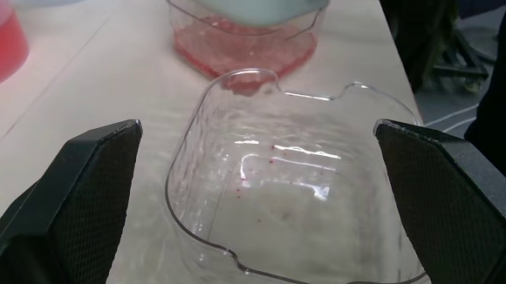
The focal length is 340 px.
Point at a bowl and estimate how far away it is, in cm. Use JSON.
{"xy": [220, 46], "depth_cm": 35.4}
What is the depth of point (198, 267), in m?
0.222
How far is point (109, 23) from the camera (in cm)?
47.3
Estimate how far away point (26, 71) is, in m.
0.392
